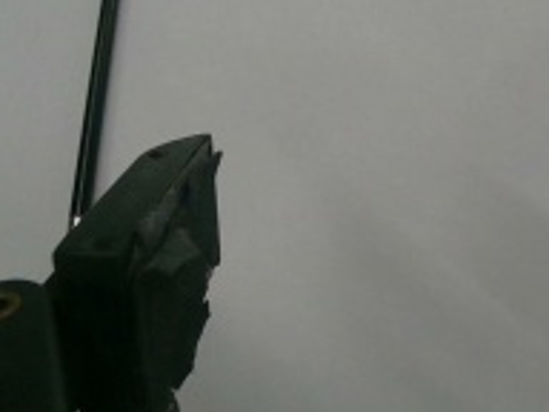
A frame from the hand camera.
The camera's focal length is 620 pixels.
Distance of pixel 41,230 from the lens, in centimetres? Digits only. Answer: 20
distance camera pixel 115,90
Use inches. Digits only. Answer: 8
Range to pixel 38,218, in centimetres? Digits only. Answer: 20
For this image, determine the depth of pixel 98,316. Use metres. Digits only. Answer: 0.07
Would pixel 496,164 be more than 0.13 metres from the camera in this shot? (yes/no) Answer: Yes.
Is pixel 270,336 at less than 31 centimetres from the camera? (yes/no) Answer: Yes.
